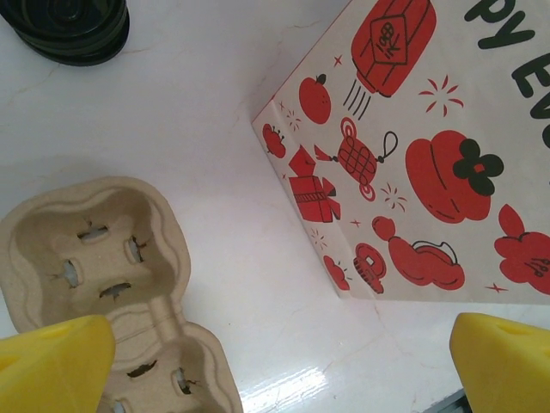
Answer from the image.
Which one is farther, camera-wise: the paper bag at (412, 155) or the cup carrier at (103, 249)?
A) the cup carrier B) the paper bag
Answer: A
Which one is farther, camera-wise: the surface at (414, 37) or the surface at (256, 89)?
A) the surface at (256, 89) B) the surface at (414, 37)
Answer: A
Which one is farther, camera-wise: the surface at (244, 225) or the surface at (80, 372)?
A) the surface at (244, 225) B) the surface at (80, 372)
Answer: A
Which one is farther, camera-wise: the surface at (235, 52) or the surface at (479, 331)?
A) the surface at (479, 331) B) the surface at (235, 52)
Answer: B
